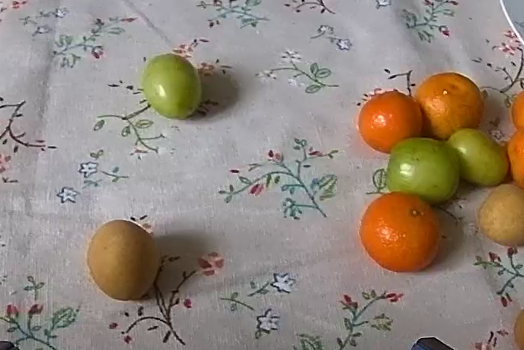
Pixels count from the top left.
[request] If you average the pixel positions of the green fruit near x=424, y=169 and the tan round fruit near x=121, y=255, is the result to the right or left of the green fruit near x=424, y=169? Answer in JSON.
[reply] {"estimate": "left"}
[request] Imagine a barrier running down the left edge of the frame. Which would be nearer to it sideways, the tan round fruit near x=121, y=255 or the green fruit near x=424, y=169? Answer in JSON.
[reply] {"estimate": "the tan round fruit"}
